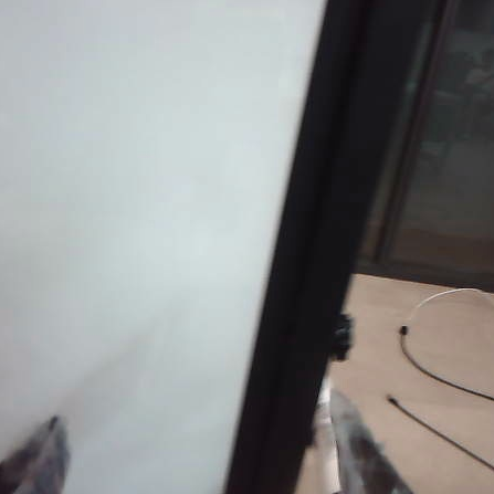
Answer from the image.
Prompt: How far in front of the end effector tip, along its axis, is the whiteboard near (90, 185), in cm?
Response: 13.9 cm

Prompt: Camera view: the whiteboard near (90, 185) left or right of the gripper?
Response: Left

